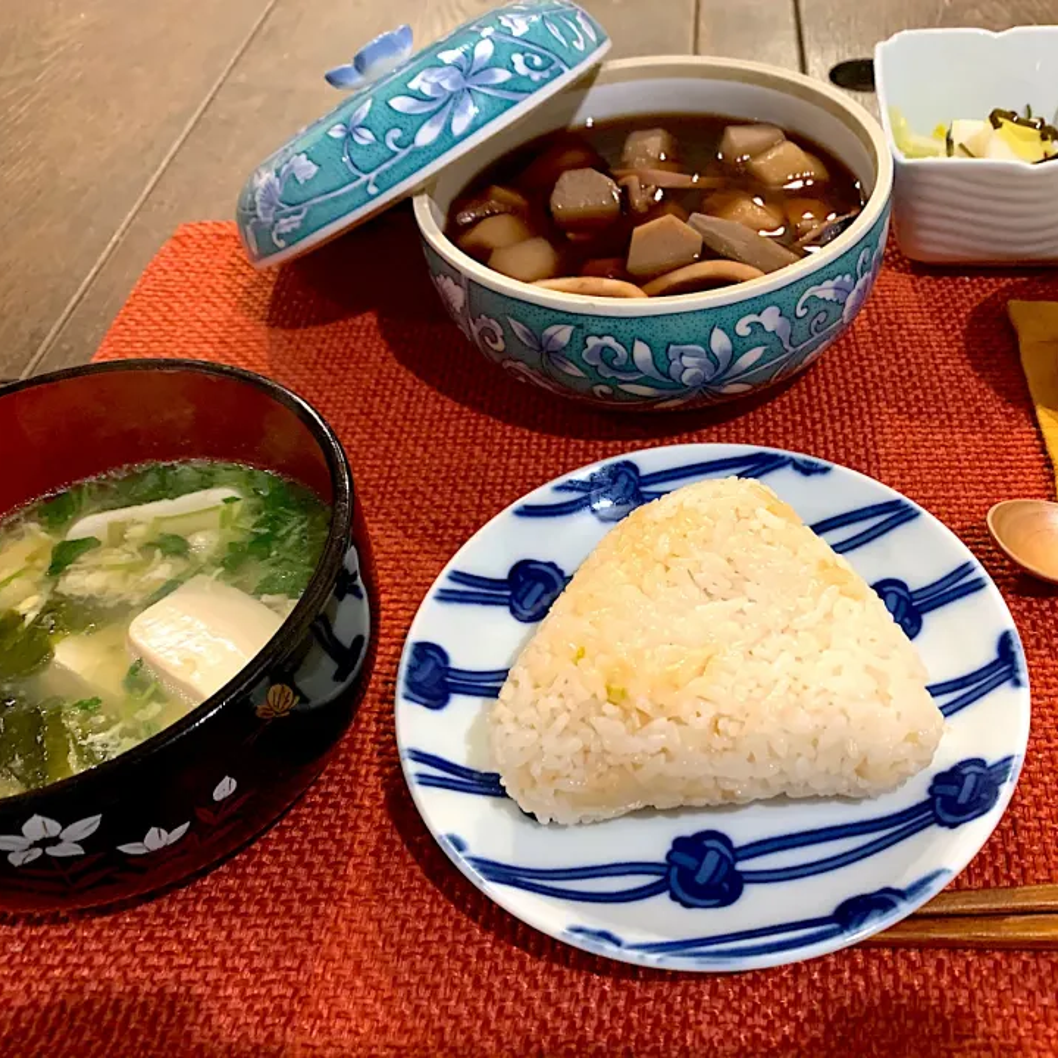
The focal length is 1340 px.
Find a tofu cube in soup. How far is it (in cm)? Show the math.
Location: (202, 637)
Edges: (134, 656), (278, 614)
Size in pixels = sqrt((278 - 134)^2 + (656 - 614)^2) = 150 px
True size ≈ 3.6 cm
Depth = focal length * true size / size in pixels = 1340 * 3.6 / 150 = 32.2 cm
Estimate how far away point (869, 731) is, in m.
0.313
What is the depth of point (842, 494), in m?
0.384
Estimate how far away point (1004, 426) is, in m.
0.428
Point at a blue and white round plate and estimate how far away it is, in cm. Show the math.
Location: (714, 850)
Edges: (397, 731), (1023, 739)
Size in pixels = sqrt((1023 - 397)^2 + (739 - 731)^2) = 626 px
True size ≈ 15.1 cm
Depth = focal length * true size / size in pixels = 1340 * 15.1 / 626 = 32.3 cm
